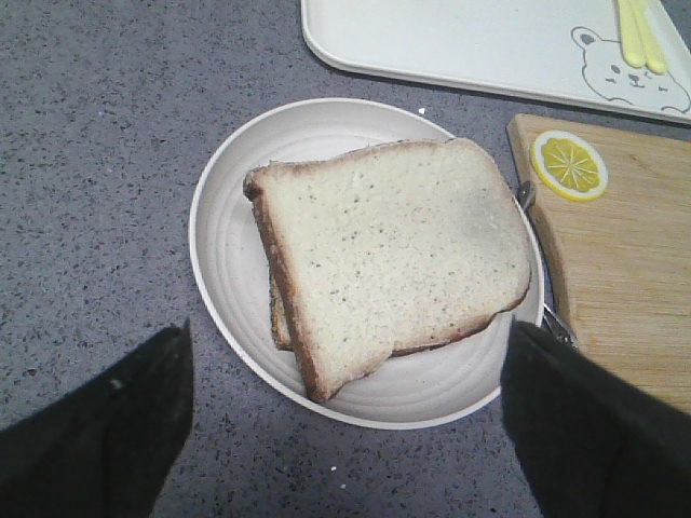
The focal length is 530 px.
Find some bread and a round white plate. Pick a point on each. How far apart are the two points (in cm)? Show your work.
Bread: pixel (396, 245), depth ~ 26.1 cm
Round white plate: pixel (433, 387), depth ~ 27.4 cm
Gap across the image ~ 7.7 cm
Depth gap = 27.4 - 26.1 = 1.3 cm
Straight-line distance = sqrt(gap across the image**2 + depth gap**2) = sqrt(7.7**2 + 1.3**2) = 7.8 cm
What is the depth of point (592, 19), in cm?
51.1
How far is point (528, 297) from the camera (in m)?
0.307
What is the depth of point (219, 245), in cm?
27.7
